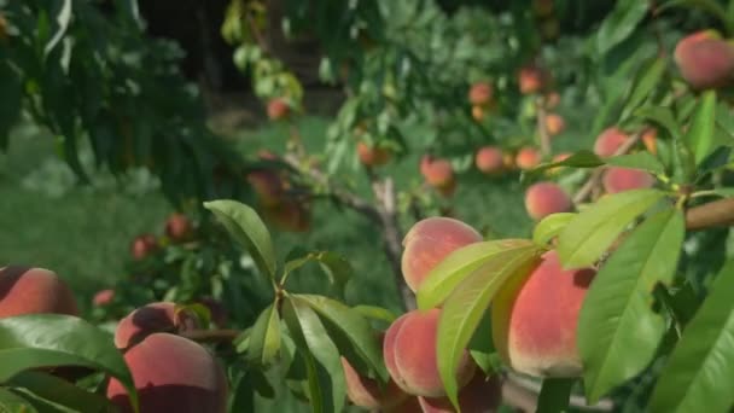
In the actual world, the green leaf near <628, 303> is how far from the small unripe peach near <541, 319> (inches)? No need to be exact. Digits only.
3
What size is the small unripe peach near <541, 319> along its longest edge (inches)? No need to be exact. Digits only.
3
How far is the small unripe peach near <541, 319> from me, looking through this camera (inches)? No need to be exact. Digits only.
28
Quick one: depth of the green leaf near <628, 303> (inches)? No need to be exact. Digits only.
26
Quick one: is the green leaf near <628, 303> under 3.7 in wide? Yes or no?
Yes.
